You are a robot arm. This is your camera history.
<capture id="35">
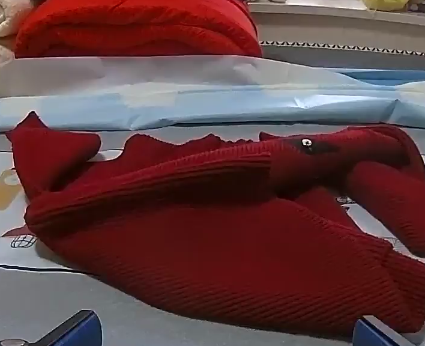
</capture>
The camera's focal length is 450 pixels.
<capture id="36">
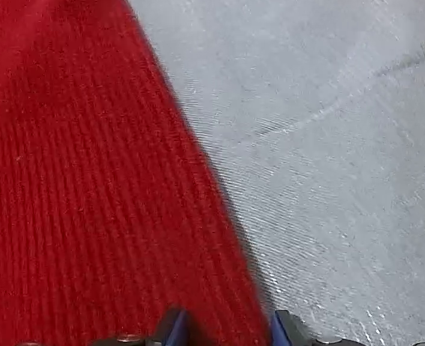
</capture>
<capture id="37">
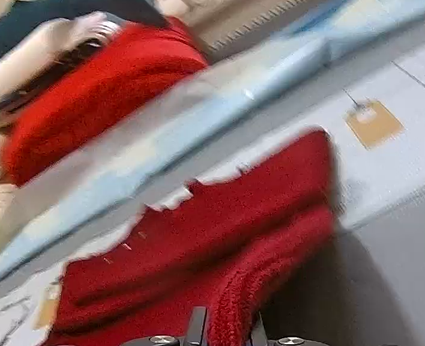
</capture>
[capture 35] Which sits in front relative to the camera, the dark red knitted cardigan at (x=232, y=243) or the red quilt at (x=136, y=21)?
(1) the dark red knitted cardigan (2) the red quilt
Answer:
(1)
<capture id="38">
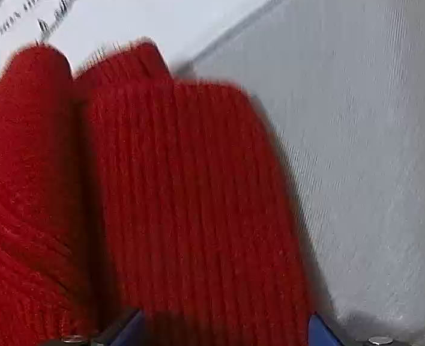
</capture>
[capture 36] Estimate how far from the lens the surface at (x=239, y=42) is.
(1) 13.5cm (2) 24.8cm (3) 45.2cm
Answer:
(2)
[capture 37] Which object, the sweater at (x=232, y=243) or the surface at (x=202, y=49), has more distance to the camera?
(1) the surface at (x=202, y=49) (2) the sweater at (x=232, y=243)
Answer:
(1)
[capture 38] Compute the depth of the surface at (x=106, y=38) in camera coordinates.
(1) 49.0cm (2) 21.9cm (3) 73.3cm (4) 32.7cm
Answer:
(4)
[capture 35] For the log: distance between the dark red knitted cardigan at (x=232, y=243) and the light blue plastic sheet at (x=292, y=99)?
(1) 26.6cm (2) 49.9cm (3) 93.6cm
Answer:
(2)
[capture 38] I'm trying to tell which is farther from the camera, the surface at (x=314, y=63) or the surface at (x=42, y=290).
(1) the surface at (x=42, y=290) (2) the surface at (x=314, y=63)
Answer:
(2)
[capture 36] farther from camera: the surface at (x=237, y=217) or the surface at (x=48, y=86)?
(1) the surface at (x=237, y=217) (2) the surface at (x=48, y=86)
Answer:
(2)
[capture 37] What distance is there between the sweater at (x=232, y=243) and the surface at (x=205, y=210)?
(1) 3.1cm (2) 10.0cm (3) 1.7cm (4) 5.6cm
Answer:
(2)
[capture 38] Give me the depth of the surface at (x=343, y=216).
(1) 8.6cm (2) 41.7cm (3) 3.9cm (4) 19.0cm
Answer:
(4)
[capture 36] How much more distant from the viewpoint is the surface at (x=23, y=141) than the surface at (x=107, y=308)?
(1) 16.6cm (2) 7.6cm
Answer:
(2)
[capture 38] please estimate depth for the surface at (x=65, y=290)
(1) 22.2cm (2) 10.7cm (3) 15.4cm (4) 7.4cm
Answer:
(3)
